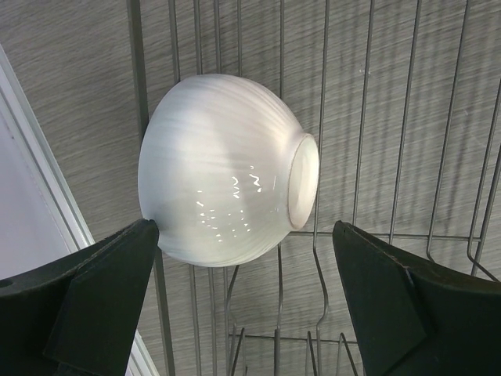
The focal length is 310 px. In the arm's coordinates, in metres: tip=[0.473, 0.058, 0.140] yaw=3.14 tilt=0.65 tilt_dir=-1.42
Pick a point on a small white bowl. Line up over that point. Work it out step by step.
Small white bowl: pixel (228, 172)
Where the gripper would land: (244, 227)
Error right in the image ≈ -0.006 m
Error up in the image ≈ 0.028 m
Image right, in the arm's axes = (cos(yaw), sin(yaw)) = (cos(3.14), sin(3.14)) = (-1.000, 0.002)
Image up, in the arm's axes = (-sin(yaw), cos(yaw)) = (-0.002, -1.000)
Move = error right × image right + error up × image up = -0.006 × (-1.000, 0.002) + 0.028 × (-0.002, -1.000) = (0.006, -0.028) m
Goal = tip + move = (0.473, 0.058) + (0.006, -0.028) = (0.479, 0.030) m
Length of the move = √(0.006² + (-0.028)²) = 0.029 m
Already lined up (within 0.02 m)? 0.029 ≥ 0.02, so no
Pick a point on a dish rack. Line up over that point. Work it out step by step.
Dish rack: pixel (412, 23)
Where the gripper would land: (244, 227)
Error right in the image ≈ 0.111 m
Error up in the image ≈ 0.120 m
Image right, in the arm's axes = (cos(yaw), sin(yaw)) = (cos(3.14), sin(3.14)) = (-1.000, 0.002)
Image up, in the arm's axes = (-sin(yaw), cos(yaw)) = (-0.002, -1.000)
Move = error right × image right + error up × image up = 0.111 × (-1.000, 0.002) + 0.120 × (-0.002, -1.000) = (-0.111, -0.120) m
Goal = tip + move = (0.473, 0.058) + (-0.111, -0.120) = (0.362, -0.062) m
Length of the move = √((-0.111)² + (-0.120)²) = 0.163 m
Already lined up (within 0.02 m)? 0.163 ≥ 0.02, so no
